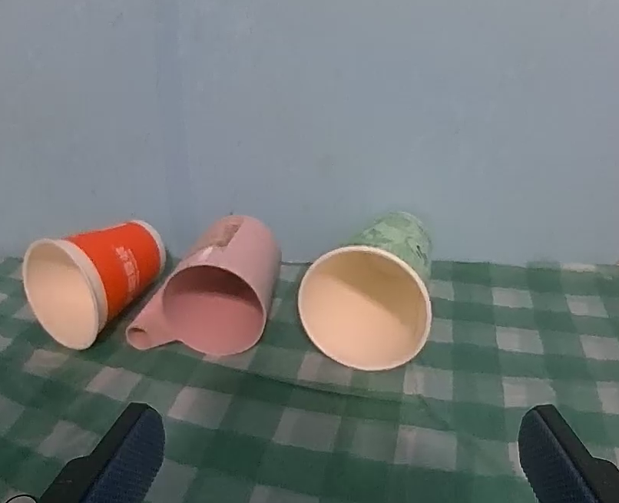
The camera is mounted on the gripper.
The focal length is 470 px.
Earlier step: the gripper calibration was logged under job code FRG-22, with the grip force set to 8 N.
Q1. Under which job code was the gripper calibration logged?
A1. FRG-22

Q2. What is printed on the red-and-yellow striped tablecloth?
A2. The cloth is green and white checkered.

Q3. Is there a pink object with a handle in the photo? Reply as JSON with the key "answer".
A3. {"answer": "yes"}

Q4. In this photo, does the spot at 509,59 lie less than 700 mm from the point the shot was taken from? Reply YES or NO.
A4. YES

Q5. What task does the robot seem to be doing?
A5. It seems to be getting ready to pick up or set upright the cups lying on their sides.

Q6. What's the camera depth reading for the green patterned paper cup @ 374,296? [mm] Just the number.
A6. 353

